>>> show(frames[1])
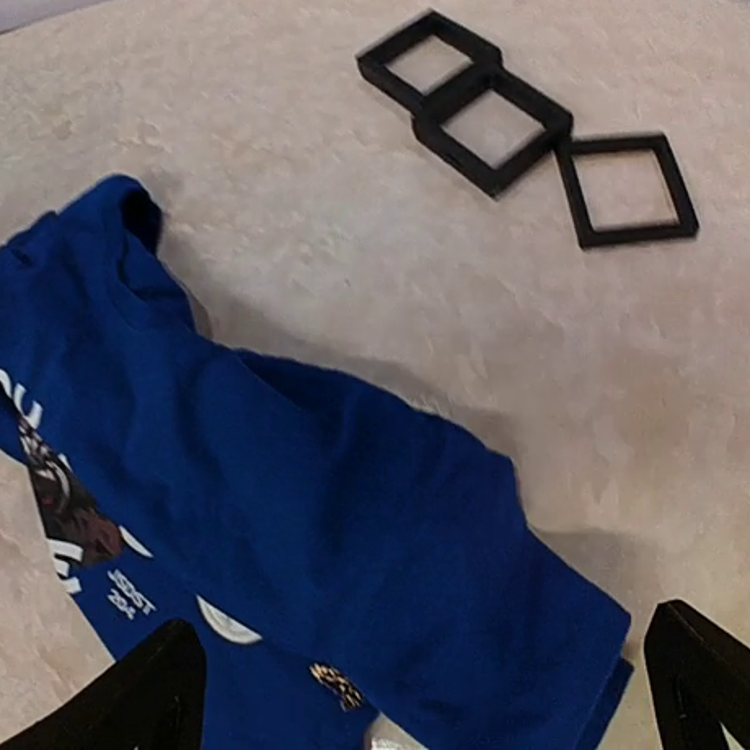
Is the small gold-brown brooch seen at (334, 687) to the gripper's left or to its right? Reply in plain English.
Left, judging by the image.
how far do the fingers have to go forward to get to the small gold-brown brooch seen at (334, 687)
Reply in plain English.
6.8 cm from the fingertips.
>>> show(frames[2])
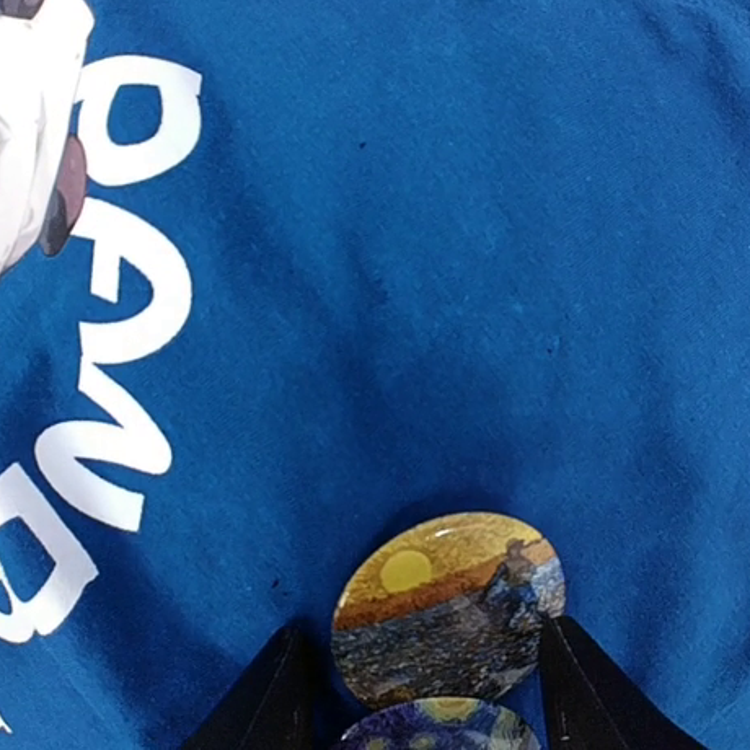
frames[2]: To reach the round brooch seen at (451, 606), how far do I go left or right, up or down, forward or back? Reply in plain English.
Head 0.5 cm right, 1.1 cm up and 0.0 cm forward.
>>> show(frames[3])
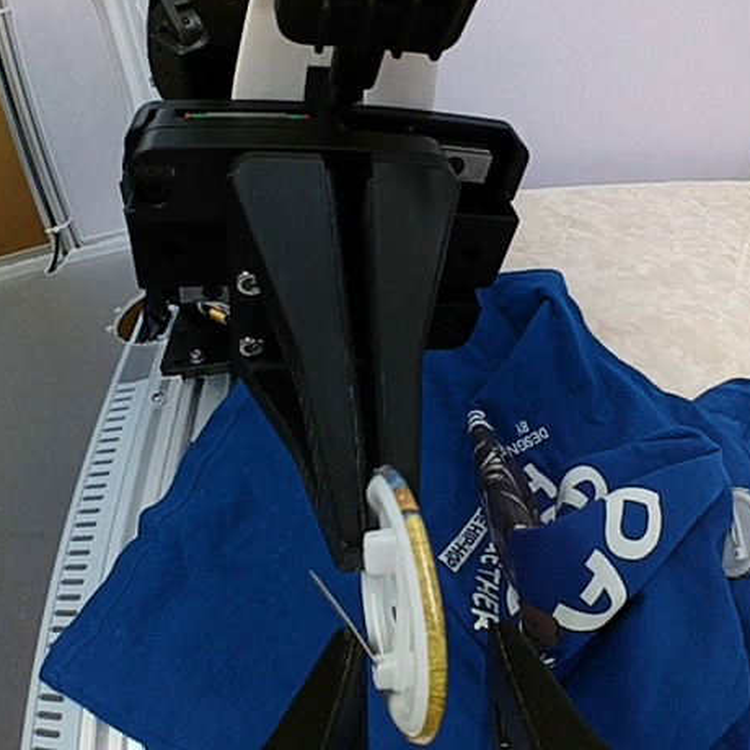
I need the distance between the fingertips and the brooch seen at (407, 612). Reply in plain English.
3.0 cm away.
